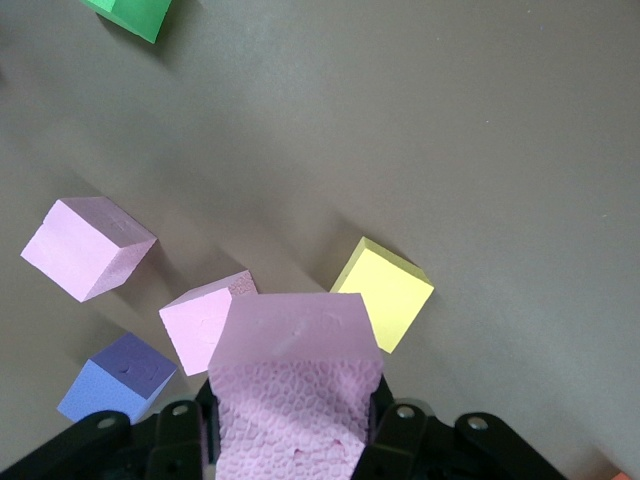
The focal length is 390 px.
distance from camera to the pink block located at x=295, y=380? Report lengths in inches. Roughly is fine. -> Around 5 inches
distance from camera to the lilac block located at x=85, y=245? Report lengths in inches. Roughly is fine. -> Around 12 inches
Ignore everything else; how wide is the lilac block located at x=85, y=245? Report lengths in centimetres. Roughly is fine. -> Around 9 centimetres
